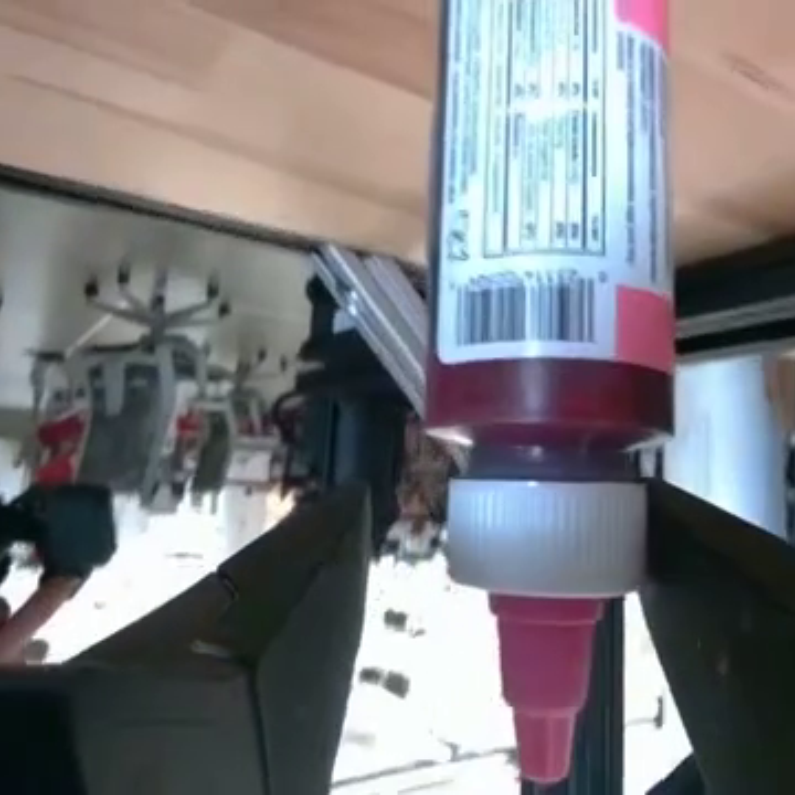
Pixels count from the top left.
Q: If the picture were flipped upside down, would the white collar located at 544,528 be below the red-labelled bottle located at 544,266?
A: No.
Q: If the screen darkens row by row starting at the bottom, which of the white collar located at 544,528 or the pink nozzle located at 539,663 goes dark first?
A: The pink nozzle.
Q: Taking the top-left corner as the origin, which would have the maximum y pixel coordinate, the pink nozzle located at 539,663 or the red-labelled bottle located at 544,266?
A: The pink nozzle.
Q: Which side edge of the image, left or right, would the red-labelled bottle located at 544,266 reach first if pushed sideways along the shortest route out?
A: Right.
